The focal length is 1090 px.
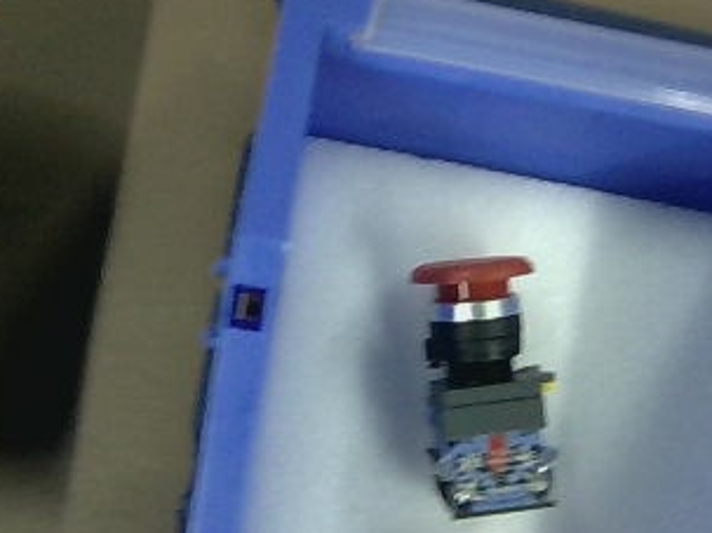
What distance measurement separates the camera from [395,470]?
357 millimetres

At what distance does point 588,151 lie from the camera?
1.143 ft

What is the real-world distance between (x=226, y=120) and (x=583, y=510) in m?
0.182

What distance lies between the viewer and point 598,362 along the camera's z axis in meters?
0.364

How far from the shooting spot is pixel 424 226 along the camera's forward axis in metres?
0.360

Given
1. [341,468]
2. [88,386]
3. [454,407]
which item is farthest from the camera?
[88,386]

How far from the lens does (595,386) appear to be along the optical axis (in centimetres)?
36.4

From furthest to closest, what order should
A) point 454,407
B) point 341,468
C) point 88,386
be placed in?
1. point 88,386
2. point 341,468
3. point 454,407

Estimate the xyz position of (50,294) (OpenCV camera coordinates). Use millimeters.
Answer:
(-106, 10, 380)

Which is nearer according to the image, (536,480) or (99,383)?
(536,480)

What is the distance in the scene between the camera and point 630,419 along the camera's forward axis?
36.4cm

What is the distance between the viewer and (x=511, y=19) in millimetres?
347

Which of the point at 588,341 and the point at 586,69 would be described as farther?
the point at 588,341

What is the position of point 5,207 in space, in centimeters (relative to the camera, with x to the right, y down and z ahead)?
(-12.1, -2.0, 38.0)

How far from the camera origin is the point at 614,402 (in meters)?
0.364

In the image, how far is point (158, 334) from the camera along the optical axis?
1.261 ft

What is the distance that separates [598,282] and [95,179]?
17.7 centimetres

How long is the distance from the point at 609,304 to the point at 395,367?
75mm

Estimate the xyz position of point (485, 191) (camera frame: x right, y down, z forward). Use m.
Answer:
(0.043, -0.025, 0.363)

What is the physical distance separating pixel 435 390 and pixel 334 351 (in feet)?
0.129

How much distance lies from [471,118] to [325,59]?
50mm

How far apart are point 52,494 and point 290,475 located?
0.088 m

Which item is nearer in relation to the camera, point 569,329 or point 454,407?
point 454,407
